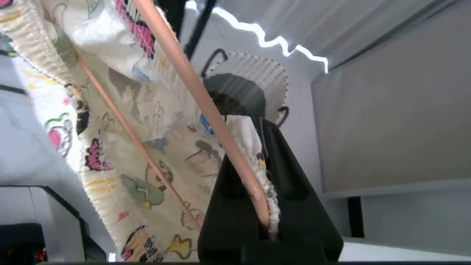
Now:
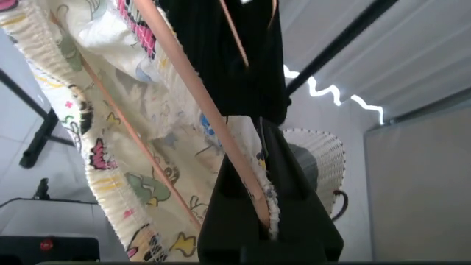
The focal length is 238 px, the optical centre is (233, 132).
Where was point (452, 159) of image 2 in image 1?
[380, 88]
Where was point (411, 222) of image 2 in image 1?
[352, 149]
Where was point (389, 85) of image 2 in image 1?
[330, 33]
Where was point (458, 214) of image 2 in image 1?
[385, 133]
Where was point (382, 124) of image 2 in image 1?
[327, 72]
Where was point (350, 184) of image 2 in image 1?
[300, 125]
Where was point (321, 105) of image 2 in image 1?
[270, 55]
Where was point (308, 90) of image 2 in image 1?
[257, 41]
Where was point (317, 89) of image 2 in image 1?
[266, 40]
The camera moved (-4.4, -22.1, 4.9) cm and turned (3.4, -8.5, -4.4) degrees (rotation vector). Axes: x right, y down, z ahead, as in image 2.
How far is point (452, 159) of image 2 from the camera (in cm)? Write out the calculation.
Same point in image 1: (380, 88)
Lens distortion: too large to triangulate
Depth ≈ 109.8 cm
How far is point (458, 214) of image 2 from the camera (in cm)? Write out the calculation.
Same point in image 1: (385, 133)
Lens distortion: too large to triangulate
Depth ≈ 102.4 cm
